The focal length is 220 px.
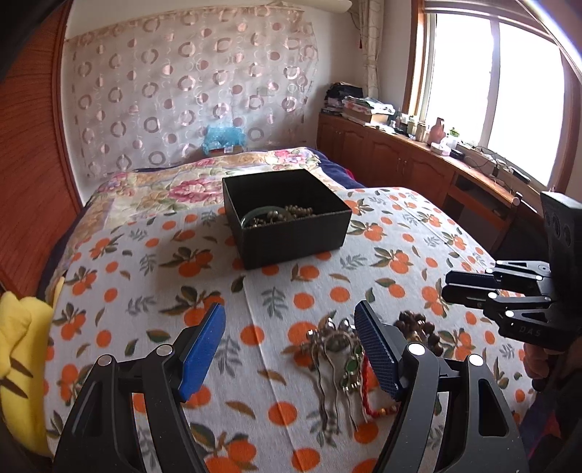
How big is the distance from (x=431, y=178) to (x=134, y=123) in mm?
2286

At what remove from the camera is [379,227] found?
32.7 cm

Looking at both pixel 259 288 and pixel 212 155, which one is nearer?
pixel 259 288

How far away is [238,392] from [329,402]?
0.234 ft

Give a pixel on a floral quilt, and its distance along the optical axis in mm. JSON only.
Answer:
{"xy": [174, 189], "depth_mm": 994}

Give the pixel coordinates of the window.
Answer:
[491, 91]

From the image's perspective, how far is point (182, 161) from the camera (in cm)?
175.8

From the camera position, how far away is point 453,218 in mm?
1298

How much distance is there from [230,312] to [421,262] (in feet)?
0.829

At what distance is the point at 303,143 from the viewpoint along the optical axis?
212.3 centimetres

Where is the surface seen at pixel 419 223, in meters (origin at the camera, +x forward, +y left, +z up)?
(0.350, -0.230, 0.043)

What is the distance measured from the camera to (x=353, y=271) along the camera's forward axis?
253 mm

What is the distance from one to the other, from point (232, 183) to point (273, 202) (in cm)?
6.8

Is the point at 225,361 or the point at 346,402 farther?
the point at 225,361

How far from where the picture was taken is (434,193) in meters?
1.160

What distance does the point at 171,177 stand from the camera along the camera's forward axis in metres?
1.089

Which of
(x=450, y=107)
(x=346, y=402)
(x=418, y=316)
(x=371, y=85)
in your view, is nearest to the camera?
(x=346, y=402)

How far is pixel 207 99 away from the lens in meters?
1.524

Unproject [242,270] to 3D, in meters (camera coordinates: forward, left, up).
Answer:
(0.240, 0.053, -0.025)

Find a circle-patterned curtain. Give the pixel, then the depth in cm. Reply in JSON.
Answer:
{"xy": [188, 91], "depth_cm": 139.0}

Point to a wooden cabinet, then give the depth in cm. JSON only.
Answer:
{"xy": [399, 164], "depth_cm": 135.6}

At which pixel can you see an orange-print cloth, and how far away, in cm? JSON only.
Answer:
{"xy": [152, 262], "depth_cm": 23.5}
